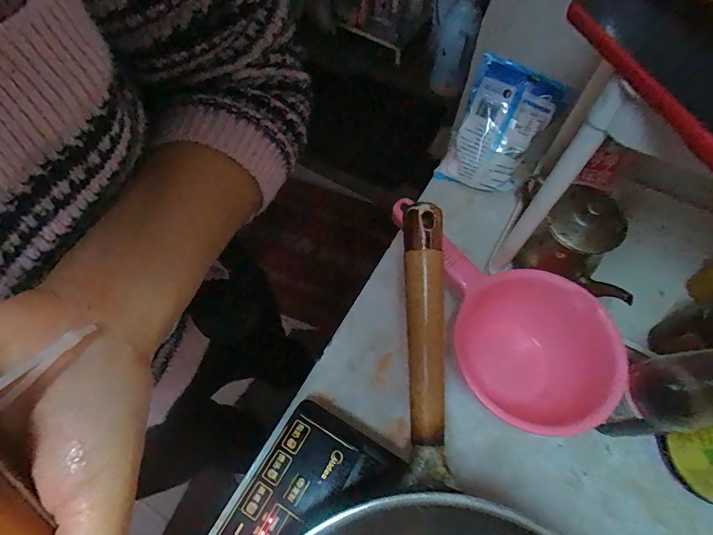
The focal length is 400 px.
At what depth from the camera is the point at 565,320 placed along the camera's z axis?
16.60 inches

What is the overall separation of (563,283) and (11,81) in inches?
17.29

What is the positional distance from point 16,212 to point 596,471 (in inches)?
20.79

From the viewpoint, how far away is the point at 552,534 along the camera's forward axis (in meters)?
0.28

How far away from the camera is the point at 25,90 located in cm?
12.4

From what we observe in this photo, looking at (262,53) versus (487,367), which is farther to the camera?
(487,367)

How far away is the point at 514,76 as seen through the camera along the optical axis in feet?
1.64

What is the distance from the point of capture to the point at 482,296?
1.456ft

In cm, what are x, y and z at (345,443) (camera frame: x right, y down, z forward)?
(-1.1, 17.0, 38.4)

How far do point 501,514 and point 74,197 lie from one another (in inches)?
12.64

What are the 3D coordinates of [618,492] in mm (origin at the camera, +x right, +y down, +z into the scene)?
(275, 236, 416)

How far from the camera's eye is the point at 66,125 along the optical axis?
0.14m

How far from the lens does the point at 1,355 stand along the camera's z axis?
0.13 meters

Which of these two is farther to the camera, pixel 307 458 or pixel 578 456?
pixel 578 456

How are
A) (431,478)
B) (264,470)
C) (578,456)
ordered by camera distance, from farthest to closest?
1. (578,456)
2. (264,470)
3. (431,478)

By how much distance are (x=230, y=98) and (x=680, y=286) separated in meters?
0.58

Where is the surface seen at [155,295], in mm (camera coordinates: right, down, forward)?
(-80, 11, 158)

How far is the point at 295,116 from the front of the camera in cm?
24.7

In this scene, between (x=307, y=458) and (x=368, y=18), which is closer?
(x=307, y=458)

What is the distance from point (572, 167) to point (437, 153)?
12.75 inches

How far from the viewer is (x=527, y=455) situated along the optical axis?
17.00 inches

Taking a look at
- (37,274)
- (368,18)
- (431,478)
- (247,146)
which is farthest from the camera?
(368,18)

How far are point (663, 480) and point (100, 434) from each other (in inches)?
20.78
